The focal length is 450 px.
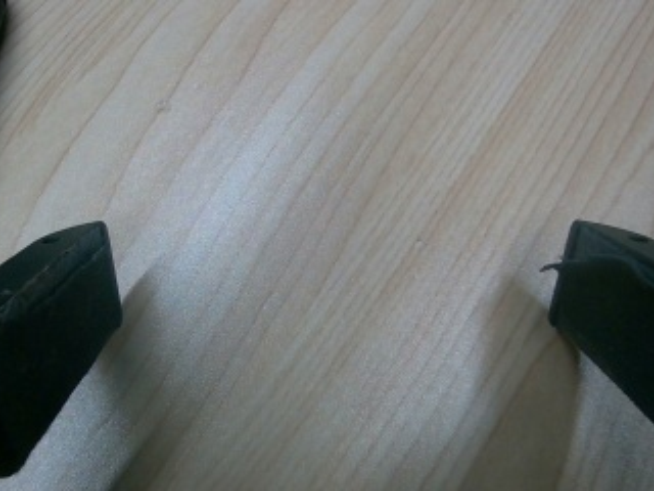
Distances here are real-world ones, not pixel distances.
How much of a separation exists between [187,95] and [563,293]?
101mm

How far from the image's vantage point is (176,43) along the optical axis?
0.409 ft

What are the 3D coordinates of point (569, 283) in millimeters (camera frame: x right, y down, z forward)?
(45, 7, 84)

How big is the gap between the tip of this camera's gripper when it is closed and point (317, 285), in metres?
0.02

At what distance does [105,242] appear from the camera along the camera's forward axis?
0.08 m

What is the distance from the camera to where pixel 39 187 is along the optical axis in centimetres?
10.4

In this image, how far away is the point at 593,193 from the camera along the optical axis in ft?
0.37

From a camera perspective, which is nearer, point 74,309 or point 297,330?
point 74,309

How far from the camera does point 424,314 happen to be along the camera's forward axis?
0.322 ft

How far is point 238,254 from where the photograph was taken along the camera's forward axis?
101 mm

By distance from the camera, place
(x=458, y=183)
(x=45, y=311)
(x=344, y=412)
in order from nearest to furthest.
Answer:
(x=45, y=311) < (x=344, y=412) < (x=458, y=183)

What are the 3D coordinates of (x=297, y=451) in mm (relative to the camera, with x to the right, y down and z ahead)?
(-6, 40, 86)

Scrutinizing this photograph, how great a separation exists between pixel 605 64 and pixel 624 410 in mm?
94

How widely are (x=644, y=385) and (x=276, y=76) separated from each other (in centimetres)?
10.6

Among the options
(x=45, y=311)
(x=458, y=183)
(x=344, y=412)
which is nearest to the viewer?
(x=45, y=311)

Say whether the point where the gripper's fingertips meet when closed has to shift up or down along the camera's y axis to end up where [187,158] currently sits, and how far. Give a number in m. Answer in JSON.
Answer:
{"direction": "up", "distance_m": 0.024}

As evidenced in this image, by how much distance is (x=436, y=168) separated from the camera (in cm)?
11.3

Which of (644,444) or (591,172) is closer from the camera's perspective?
(644,444)

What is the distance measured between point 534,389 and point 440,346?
0.02m

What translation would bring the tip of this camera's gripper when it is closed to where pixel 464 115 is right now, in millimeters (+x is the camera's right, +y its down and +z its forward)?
(33, -36, 7)

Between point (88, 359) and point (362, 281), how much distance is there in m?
0.06

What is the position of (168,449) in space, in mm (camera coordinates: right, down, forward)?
(-31, 40, 84)

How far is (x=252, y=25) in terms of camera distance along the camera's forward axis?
0.13m

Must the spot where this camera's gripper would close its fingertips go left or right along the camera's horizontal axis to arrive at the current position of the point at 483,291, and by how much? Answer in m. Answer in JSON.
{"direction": "right", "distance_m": 0.031}

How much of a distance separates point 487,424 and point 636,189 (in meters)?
0.07

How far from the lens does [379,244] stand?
0.10 metres

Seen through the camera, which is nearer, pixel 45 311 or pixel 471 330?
pixel 45 311
